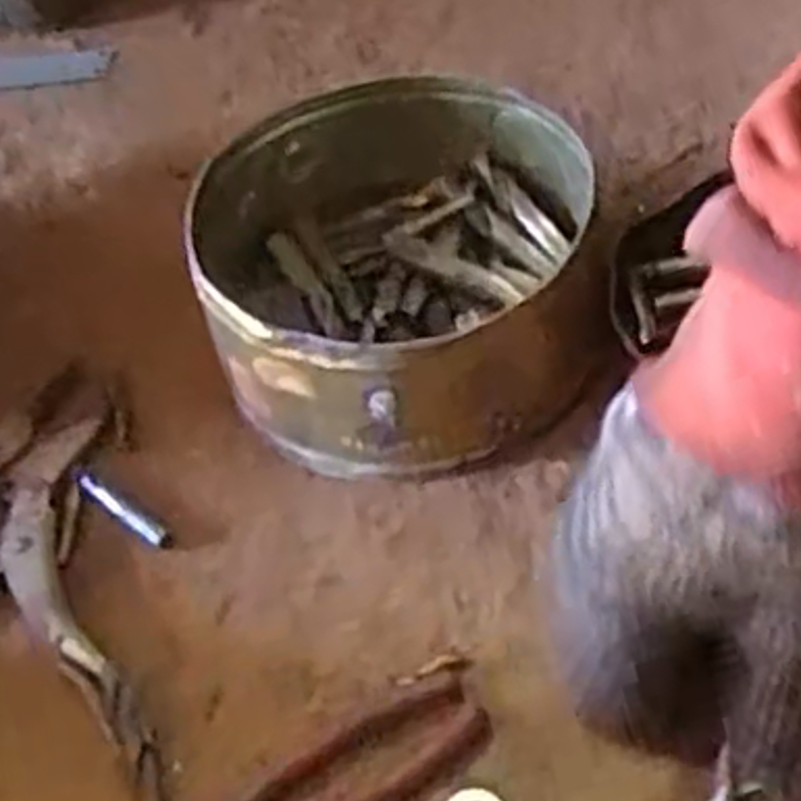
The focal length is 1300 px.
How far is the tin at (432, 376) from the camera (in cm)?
62.0
